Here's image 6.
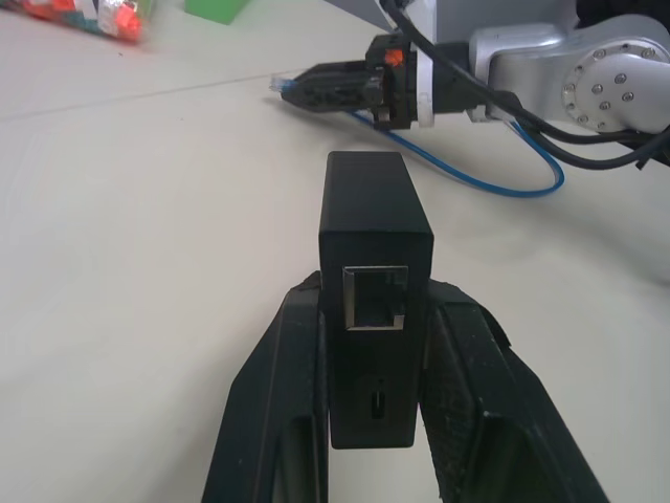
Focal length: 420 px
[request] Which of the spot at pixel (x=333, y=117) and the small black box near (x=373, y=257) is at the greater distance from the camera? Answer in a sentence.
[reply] Comparing the small black box near (x=373, y=257) and the spot at pixel (x=333, y=117), the more distant object is the spot at pixel (x=333, y=117).
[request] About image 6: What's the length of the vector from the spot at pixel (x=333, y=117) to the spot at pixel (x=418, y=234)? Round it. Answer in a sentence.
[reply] The vector from the spot at pixel (x=333, y=117) to the spot at pixel (x=418, y=234) has a length of 12 inches.
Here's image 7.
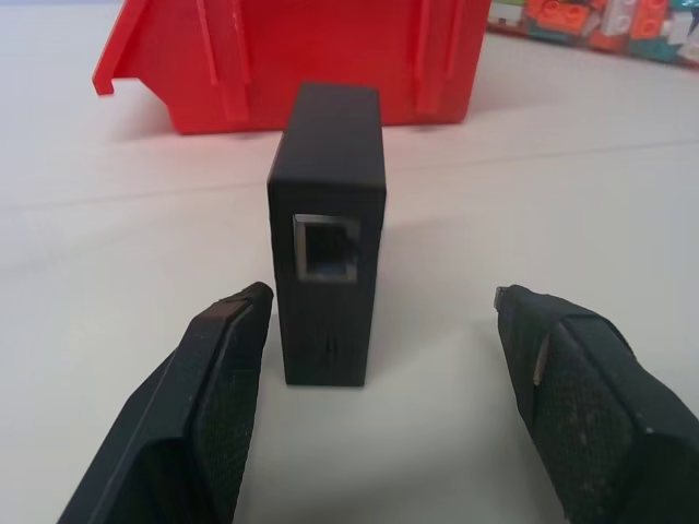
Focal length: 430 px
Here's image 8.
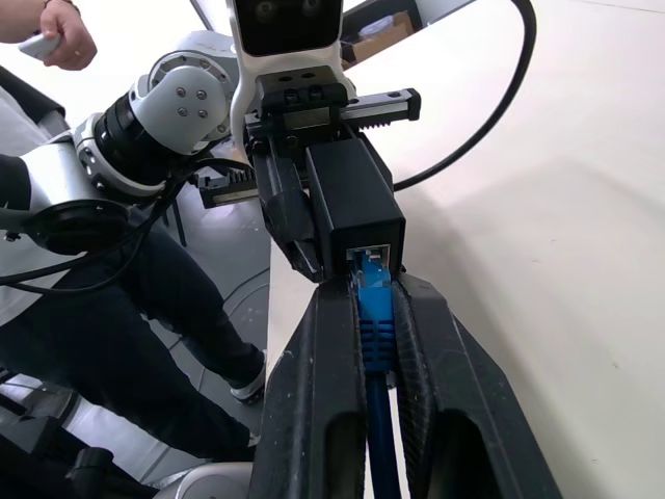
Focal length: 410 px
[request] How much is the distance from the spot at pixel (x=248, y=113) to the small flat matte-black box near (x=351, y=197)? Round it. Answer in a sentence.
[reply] The 3D distance between the spot at pixel (x=248, y=113) and the small flat matte-black box near (x=351, y=197) comes to 3 inches.
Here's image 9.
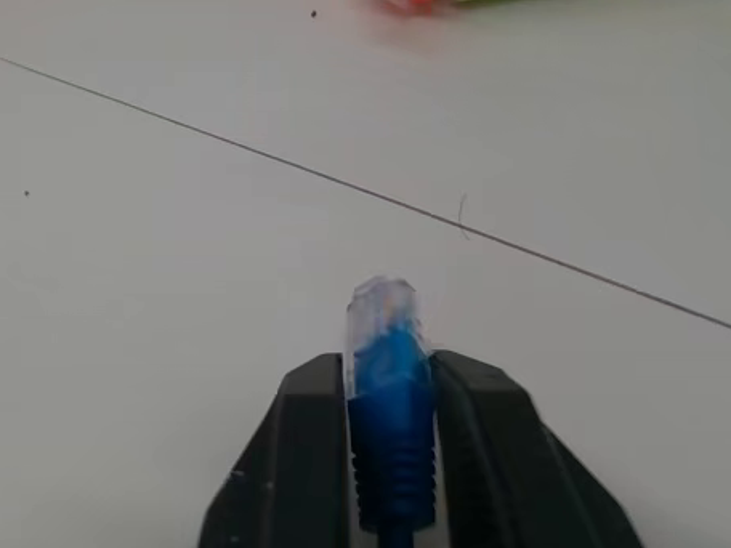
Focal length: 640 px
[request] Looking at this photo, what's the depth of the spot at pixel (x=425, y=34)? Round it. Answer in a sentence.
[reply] From the lens, the spot at pixel (x=425, y=34) is about 8 inches away.
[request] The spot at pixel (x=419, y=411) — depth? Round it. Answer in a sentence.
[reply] Looking through the camera, the spot at pixel (x=419, y=411) is about 3 inches away.
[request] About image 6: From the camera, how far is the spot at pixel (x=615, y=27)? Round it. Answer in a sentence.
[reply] The camera sees the spot at pixel (x=615, y=27) at a depth of 9 inches.
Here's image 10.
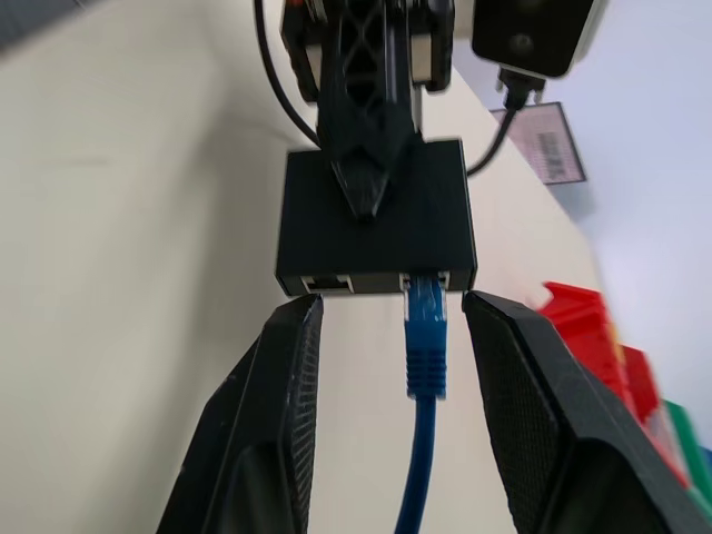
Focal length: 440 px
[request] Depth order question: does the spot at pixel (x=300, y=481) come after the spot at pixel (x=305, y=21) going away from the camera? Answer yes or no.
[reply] No
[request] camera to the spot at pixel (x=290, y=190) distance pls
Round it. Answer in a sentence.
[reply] The distance from the camera to the spot at pixel (x=290, y=190) is 5 inches.
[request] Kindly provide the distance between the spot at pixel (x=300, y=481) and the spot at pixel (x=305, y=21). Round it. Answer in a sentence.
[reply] Measured point to point, the spot at pixel (x=300, y=481) and the spot at pixel (x=305, y=21) are 5 inches apart.
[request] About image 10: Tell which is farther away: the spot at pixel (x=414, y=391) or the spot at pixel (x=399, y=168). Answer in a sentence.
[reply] Depth comparison of the spot at pixel (x=414, y=391) and the spot at pixel (x=399, y=168): the farther is the spot at pixel (x=399, y=168).
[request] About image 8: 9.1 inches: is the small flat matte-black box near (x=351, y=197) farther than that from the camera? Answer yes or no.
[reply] No
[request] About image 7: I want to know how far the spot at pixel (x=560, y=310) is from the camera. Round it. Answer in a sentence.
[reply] The spot at pixel (x=560, y=310) lies at roughly 3 inches from the camera.
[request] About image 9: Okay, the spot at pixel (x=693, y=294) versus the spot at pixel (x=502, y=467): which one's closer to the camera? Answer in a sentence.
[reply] Measured from the camera, the closer of the spot at pixel (x=693, y=294) and the spot at pixel (x=502, y=467) is the spot at pixel (x=502, y=467).
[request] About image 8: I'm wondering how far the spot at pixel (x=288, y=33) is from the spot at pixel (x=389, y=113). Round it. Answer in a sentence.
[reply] The Euclidean distance from the spot at pixel (x=389, y=113) to the spot at pixel (x=288, y=33) measures 2 inches.
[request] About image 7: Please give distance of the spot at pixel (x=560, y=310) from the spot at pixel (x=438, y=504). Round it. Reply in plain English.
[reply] Straight-line distance, the spot at pixel (x=560, y=310) to the spot at pixel (x=438, y=504): 2 inches.
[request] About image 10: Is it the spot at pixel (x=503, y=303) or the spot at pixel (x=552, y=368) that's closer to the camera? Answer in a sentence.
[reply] Of the spot at pixel (x=503, y=303) and the spot at pixel (x=552, y=368), nearest the camera position is the spot at pixel (x=552, y=368).
